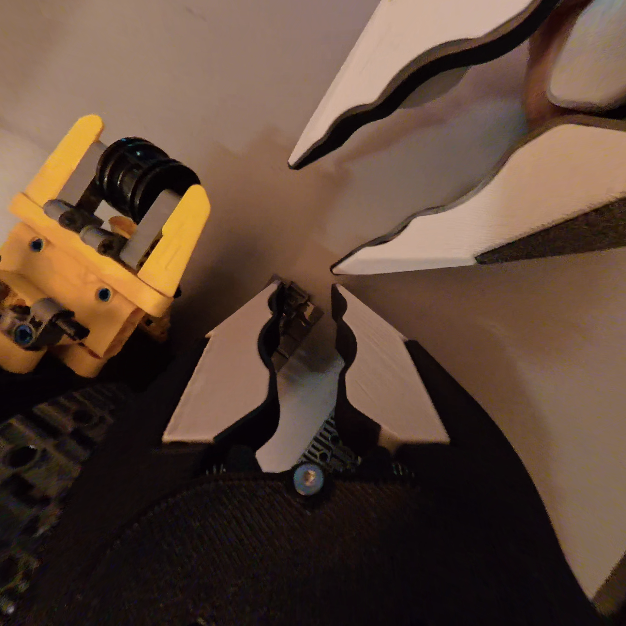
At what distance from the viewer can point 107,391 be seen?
92 millimetres

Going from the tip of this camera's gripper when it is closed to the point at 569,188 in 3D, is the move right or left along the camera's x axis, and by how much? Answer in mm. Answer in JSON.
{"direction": "right", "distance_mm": 70}

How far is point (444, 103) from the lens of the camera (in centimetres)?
15.5

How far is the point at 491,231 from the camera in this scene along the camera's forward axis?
0.278 feet

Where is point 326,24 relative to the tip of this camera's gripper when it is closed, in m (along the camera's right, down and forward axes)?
(0.008, -0.161, 0.007)

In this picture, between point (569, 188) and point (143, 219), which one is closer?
point (569, 188)

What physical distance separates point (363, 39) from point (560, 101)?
68mm

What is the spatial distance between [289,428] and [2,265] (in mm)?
148

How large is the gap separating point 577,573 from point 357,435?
7.69 inches

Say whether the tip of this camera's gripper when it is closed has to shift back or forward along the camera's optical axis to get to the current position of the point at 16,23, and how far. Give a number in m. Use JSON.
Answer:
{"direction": "forward", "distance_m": 0.021}

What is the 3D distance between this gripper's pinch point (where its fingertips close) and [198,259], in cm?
7.6

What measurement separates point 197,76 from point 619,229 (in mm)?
221

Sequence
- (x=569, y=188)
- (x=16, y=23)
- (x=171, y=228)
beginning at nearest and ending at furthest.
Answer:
(x=569, y=188), (x=171, y=228), (x=16, y=23)

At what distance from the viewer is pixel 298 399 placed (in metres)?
0.16

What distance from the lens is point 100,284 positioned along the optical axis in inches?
3.68

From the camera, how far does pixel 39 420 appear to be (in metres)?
0.07

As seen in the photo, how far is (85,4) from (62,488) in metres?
0.28

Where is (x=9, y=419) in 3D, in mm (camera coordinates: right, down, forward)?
(-81, 28, 70)

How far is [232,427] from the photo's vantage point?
0.07 meters

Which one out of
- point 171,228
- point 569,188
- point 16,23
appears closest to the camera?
point 569,188

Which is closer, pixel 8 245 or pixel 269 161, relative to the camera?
pixel 8 245

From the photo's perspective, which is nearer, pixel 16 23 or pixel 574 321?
pixel 574 321

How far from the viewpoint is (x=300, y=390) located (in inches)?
6.34

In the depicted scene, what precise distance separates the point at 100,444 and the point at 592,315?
22.9cm

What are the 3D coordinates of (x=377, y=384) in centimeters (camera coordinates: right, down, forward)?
(1.9, 2.1, 7.8)

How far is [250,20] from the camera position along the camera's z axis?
16.3 centimetres

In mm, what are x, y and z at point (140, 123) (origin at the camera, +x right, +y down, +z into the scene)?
(-110, -122, 168)
